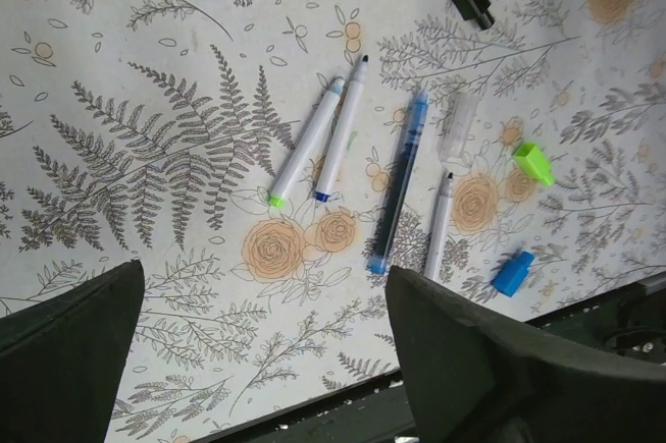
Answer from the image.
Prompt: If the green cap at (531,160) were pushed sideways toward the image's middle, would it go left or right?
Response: left

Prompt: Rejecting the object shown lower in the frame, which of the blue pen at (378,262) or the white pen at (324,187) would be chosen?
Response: the white pen

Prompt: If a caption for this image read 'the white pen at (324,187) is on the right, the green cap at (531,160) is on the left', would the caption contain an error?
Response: yes

